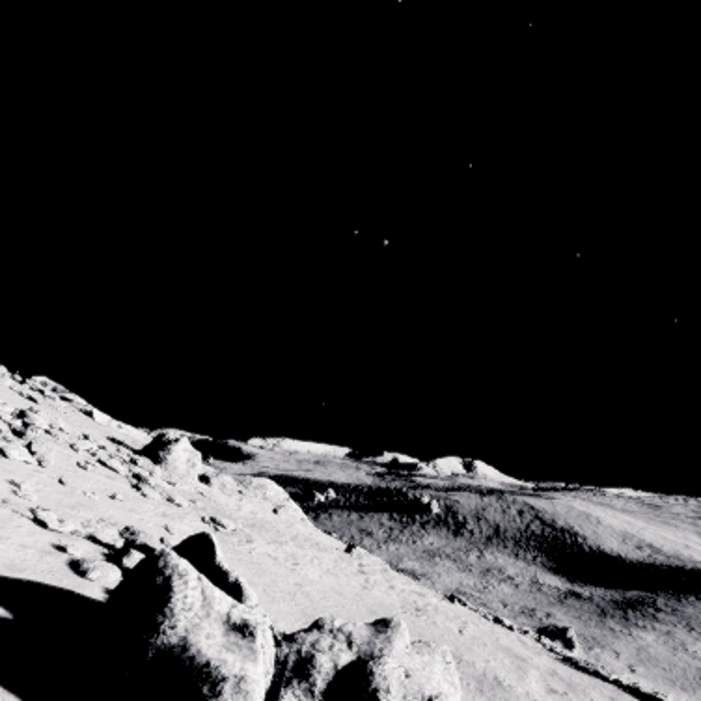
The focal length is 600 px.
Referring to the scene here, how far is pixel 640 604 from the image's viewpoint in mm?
68119

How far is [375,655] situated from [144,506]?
15029 millimetres

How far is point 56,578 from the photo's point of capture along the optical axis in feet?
41.0

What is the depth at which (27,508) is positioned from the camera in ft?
50.8

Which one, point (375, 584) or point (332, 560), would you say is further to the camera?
point (332, 560)

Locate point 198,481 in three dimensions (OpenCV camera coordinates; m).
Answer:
(-9.14, 8.58, 38.83)

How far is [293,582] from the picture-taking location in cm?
2159

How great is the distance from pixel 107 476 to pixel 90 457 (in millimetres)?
2528

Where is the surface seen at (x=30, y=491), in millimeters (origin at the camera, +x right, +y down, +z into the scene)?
(-8428, 3988, 17494)

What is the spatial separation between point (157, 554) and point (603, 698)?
744 inches

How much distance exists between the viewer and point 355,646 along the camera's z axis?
32.7 ft

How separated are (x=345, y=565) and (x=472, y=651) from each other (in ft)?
32.8

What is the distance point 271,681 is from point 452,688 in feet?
10.9

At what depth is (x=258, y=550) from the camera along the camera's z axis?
24617 millimetres

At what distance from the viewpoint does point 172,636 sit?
868 cm

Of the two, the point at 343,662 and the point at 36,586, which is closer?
the point at 343,662

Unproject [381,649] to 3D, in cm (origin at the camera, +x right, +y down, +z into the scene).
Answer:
(57, 525, 998)

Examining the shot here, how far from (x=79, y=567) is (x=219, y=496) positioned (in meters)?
23.2

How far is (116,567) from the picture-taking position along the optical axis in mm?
14255

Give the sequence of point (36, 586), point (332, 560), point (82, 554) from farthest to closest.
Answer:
point (332, 560) > point (82, 554) > point (36, 586)

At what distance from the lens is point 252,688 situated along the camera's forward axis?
8251 mm

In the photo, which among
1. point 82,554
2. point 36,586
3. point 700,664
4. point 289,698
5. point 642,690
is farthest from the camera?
point 700,664

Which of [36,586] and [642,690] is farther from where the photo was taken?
[642,690]
